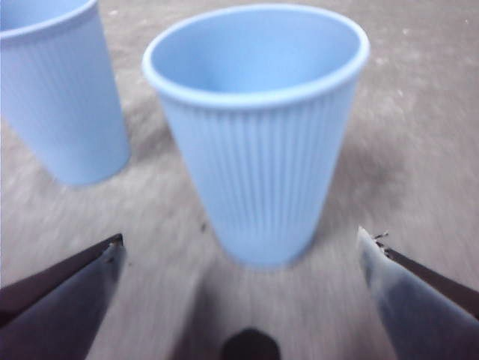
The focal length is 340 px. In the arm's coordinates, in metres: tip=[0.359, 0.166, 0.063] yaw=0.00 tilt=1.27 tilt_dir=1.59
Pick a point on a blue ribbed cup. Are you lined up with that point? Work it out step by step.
Blue ribbed cup: pixel (253, 82)
Where the gripper would land if lowered straight down: (245, 244)
Offset right in the picture ≈ 0.005 m
Offset up in the picture ≈ 0.080 m
Picture right, in the arm's axes = (cos(yaw), sin(yaw)) = (cos(0.00), sin(0.00)) = (1.000, 0.000)
Picture up, in the arm's axes = (-sin(yaw), cos(yaw)) = (0.000, 1.000)
Move = offset right × picture right + offset up × picture up = 0.005 × (1.000, 0.000) + 0.080 × (0.000, 1.000) = (0.005, 0.080) m
New position = tip + move = (0.359, 0.166) + (0.005, 0.080) = (0.364, 0.246) m
Length of the move = √(0.005² + 0.080²) = 0.080 m
Lined up (within 0.02 m)? 0.080 ≥ 0.02, so no
